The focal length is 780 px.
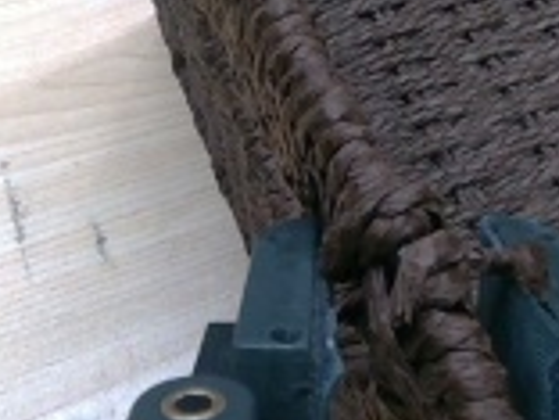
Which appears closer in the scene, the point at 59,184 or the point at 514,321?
the point at 514,321

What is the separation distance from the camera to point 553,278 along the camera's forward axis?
0.086m

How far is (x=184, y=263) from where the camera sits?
217 mm

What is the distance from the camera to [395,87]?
229 mm

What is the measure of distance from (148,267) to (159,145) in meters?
0.041

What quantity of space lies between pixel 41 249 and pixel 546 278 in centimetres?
16.7

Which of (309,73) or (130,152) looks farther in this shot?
(130,152)

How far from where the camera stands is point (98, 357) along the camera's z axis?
0.205 meters

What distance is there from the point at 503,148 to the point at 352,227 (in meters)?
0.142

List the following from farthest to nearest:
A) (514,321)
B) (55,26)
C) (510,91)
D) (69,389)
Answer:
(55,26), (510,91), (69,389), (514,321)

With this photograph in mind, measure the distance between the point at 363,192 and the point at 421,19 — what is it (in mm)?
170

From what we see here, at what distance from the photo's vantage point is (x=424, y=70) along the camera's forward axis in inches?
9.15

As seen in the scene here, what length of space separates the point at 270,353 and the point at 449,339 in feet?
0.059

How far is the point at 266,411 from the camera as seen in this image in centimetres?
7.6

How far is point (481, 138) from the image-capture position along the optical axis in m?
0.219

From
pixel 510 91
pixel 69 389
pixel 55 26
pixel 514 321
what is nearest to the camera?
pixel 514 321

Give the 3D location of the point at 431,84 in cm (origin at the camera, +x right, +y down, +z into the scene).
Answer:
(4.5, -3.7, 22.9)

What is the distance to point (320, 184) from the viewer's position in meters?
0.096

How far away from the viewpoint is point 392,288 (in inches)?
3.30

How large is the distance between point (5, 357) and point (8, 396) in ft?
0.037

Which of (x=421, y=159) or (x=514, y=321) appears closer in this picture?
(x=514, y=321)

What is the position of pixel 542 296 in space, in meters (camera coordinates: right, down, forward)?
(0.029, 0.009, 0.083)

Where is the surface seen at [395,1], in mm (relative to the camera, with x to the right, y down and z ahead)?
(37, -66, 247)
